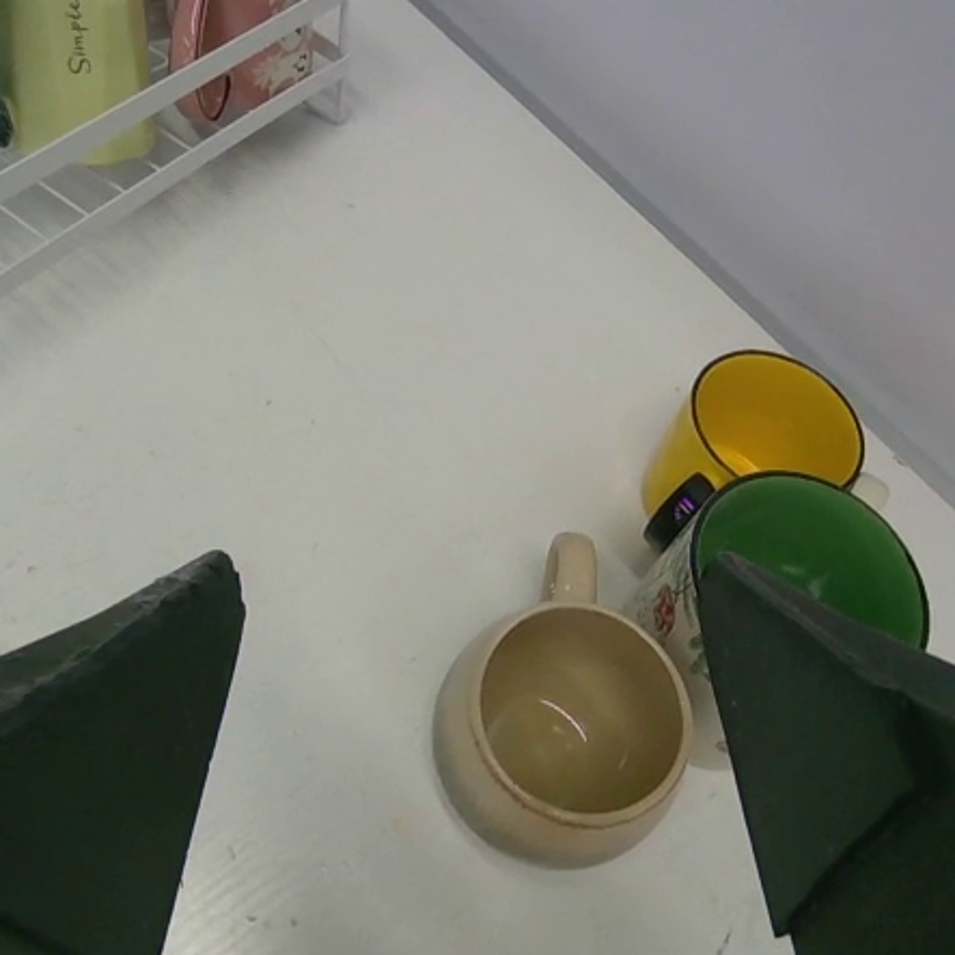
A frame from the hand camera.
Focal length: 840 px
**Question:** If this image were shown on a transparent display and viewed from its back, is the green mug at (794,524) to the right or left of the handle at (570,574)?
**Answer:** Left

**Question:** If the wrist camera rolled 180 degrees about its lens axis, on which side of the yellow mug at (762,412) would the handle appear, left or right?
**Answer:** Right

**Question:** In Hebrew reading order, which of the beige mug at (565,712) or the yellow mug at (762,412) would be read first?
**Answer:** The yellow mug

